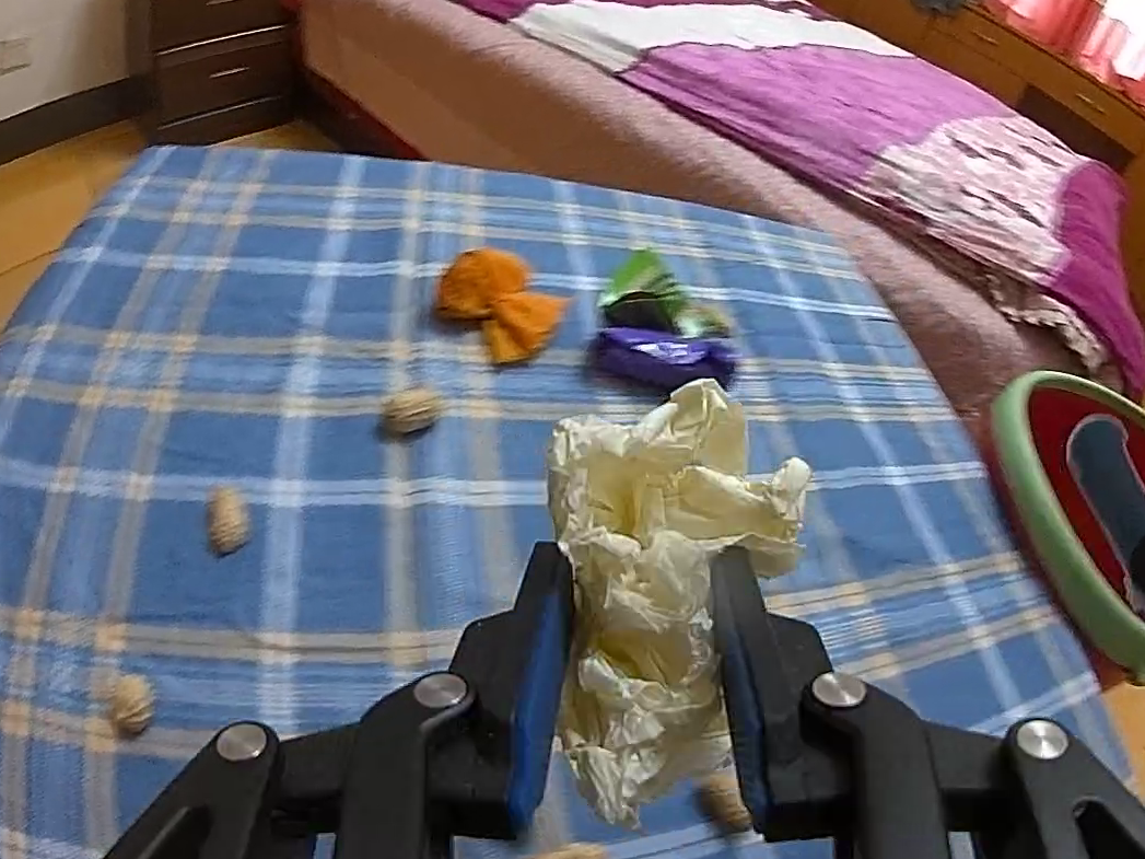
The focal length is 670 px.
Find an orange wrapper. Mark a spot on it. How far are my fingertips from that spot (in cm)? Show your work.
Where the fingertips would meet: pixel (648, 566), depth ≈ 13.1 cm
Orange wrapper: pixel (500, 309), depth ≈ 33.5 cm
Forward = object depth − fingertip depth = 33.5 − 13.1 = 20.4 cm
Right of the fingertips ≈ -7.6 cm
Down from the fingertips ≈ -7.6 cm
Distance = √(forward² + right² + down²) = √(20.4² + (-7.6)² + (-7.6)²) = 23.1 cm
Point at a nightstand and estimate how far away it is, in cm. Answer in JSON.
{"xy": [210, 30], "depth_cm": 116.4}
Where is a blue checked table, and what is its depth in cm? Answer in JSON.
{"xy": [221, 434], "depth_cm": 24.4}
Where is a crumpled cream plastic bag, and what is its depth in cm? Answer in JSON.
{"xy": [669, 533], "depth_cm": 11.9}
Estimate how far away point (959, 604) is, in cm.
30.0
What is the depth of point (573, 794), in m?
0.193
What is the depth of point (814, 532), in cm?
30.8
